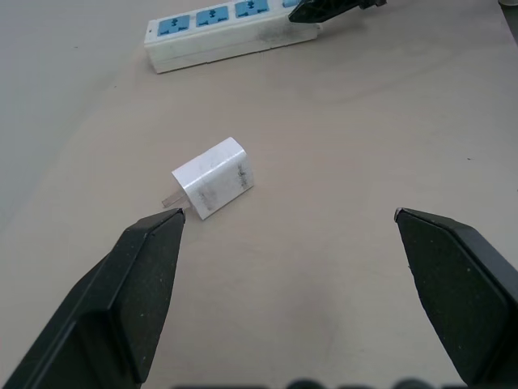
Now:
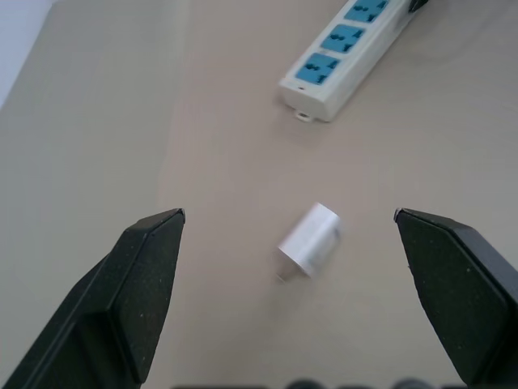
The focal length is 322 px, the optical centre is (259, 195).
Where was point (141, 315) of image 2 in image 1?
on the gripper
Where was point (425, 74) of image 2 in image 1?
[382, 67]
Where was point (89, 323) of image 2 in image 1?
on the gripper
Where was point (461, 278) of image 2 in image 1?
on the gripper
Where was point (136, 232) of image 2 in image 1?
on the gripper
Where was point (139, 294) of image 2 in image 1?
on the gripper
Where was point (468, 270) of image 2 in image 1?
on the gripper
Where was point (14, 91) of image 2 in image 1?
out of view
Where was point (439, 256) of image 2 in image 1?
on the gripper
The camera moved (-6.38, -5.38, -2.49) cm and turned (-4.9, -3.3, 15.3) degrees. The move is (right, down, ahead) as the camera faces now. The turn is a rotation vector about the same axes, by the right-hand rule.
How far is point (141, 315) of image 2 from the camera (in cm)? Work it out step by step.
Match in image 1: it moves with the camera, so can't triangulate
Depth by eye ≈ 6.8 cm
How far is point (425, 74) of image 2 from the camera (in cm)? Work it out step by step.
Match in image 1: (382, 67)
Lens distortion: small
Without the rotation = (382, 67) rotated by (4.9, 3.3, -15.3) degrees = (365, -2)
Shift in y = -2 - 74 = -76 px
Pixels from centre = -2 - 195 = -197 px
Depth = (focal length · move down - pixels from centre · move ahead) / shift = (322 · (-5.38) - (-197) · (-2.49)) / (-76) = (-1732.36 - 490.53) / (-76) = -2222.89 / (-76) = 29.2 cm
